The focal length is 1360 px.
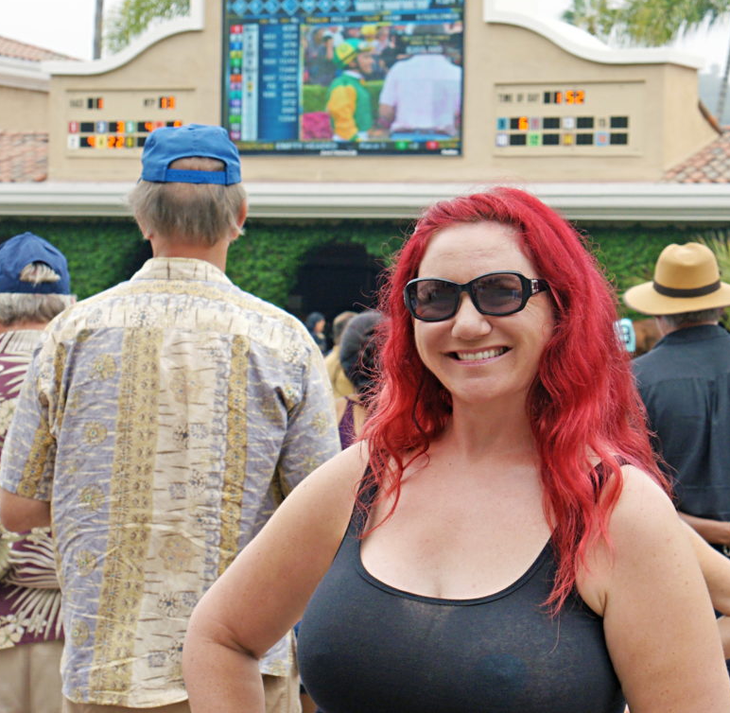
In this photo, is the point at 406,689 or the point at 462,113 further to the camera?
the point at 462,113

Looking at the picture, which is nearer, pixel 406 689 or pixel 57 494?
pixel 406 689

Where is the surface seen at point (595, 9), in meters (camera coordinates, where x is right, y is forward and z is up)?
(5.75, 33.64, 8.66)

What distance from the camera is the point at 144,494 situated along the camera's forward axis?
294 cm

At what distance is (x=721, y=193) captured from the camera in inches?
767

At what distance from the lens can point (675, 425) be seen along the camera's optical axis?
4350 millimetres

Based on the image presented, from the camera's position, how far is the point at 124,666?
2863 mm

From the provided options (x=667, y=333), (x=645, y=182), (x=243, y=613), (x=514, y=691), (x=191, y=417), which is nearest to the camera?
(x=514, y=691)

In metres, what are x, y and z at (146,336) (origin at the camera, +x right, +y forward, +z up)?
(-0.48, 3.00, 0.04)

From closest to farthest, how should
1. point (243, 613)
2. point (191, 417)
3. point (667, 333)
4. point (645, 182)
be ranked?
point (243, 613) < point (191, 417) < point (667, 333) < point (645, 182)

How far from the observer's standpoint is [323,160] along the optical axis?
848 inches

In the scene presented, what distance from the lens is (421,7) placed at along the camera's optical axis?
822 inches

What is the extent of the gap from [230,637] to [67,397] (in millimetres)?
1003

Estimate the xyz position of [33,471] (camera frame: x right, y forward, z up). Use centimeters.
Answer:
(-74, 305, -26)

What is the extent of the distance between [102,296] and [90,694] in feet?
2.88

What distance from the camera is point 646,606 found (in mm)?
1848

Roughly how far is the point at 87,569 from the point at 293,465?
19.7 inches

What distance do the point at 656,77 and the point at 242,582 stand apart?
18.9 metres

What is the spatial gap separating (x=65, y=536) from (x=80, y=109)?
2047 centimetres

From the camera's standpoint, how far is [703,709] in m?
1.85

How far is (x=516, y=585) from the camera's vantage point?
189cm

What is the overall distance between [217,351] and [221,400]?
0.36ft

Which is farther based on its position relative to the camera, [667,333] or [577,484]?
[667,333]
